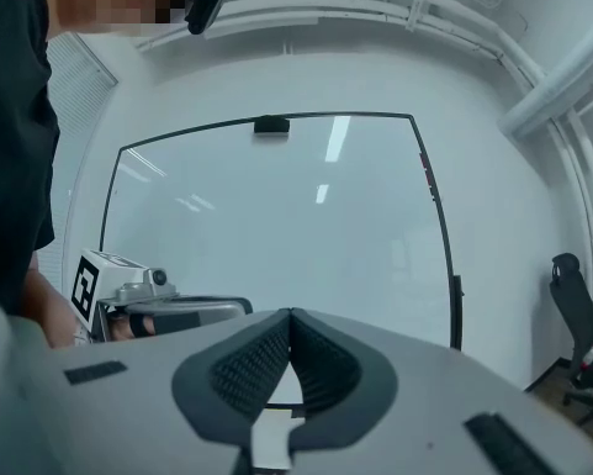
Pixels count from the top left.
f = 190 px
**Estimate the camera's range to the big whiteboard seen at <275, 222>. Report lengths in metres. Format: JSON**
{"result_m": 0.507}

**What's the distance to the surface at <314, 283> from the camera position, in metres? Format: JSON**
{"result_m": 0.487}

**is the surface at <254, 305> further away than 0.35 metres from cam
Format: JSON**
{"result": true}

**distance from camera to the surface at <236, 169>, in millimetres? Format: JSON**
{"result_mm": 528}

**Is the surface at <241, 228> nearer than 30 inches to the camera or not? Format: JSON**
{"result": true}

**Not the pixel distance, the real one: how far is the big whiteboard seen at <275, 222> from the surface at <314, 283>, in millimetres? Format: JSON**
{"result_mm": 194}

